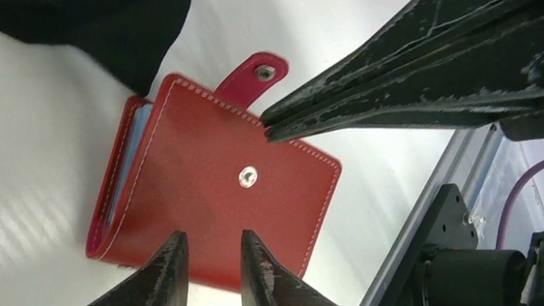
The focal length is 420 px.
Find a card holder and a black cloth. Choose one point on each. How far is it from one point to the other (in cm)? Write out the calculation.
Card holder: pixel (211, 182), depth ≈ 17.1 cm
Black cloth: pixel (102, 3), depth ≈ 17.4 cm
Difference across the image ≈ 8.7 cm
Depth difference = 17.4 − 17.1 = 0.3 cm
Straight-line distance = √(difference across the image² + depth difference²) = √(8.7² + 0.3²) = 8.7 cm
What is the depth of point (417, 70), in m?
0.107
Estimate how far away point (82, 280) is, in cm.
16.7
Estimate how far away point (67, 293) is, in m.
0.163
